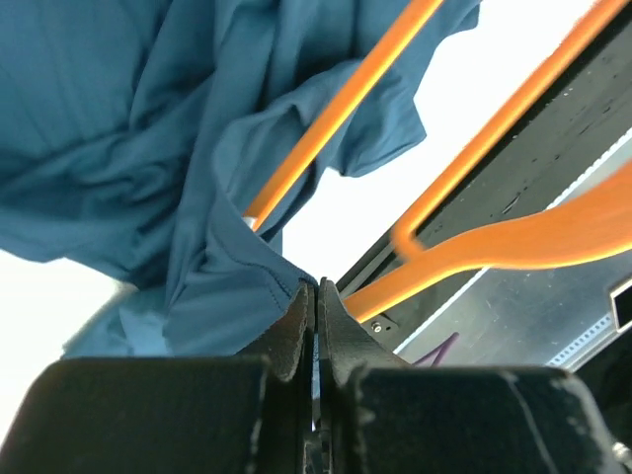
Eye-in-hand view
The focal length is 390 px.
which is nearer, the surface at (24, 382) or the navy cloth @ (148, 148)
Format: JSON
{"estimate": "navy cloth @ (148, 148)"}
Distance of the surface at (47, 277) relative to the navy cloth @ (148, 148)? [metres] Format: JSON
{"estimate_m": 0.140}
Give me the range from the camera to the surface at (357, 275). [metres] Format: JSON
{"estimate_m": 0.402}
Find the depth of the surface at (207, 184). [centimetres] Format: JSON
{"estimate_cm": 23.3}
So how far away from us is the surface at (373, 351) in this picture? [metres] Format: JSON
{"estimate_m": 0.082}
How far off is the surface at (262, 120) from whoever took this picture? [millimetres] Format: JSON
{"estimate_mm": 229}
